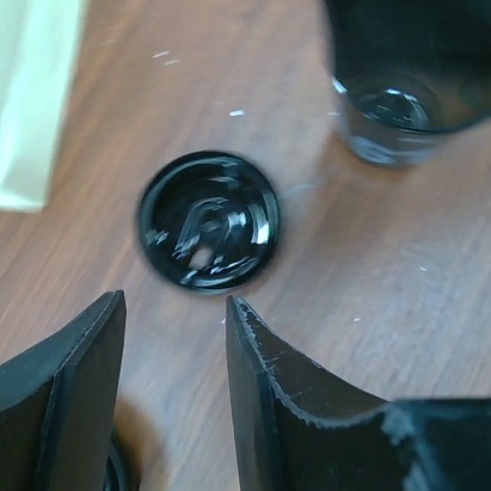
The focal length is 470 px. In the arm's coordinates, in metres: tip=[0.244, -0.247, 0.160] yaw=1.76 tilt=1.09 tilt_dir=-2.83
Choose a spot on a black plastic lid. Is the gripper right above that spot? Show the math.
Black plastic lid: at (209, 212)
Where the gripper would land: (236, 322)
Gap right in the picture ≈ -0.014 m
Gap up in the picture ≈ 0.069 m
Picture right, in the arm's axes = (cos(yaw), sin(yaw)) = (cos(1.76), sin(1.76)) = (-0.188, 0.982)
Picture up, in the arm's axes = (-sin(yaw), cos(yaw)) = (-0.982, -0.188)
Move = gap right × picture right + gap up × picture up = -0.014 × (-0.188, 0.982) + 0.069 × (-0.982, -0.188) = (-0.065, -0.027) m
New position = tip + move = (0.244, -0.247) + (-0.065, -0.027) = (0.179, -0.274) m
Length of the move = √((-0.065)² + (-0.027)²) = 0.070 m
Lined up (within 0.02 m)? 0.070 ≥ 0.02, so no
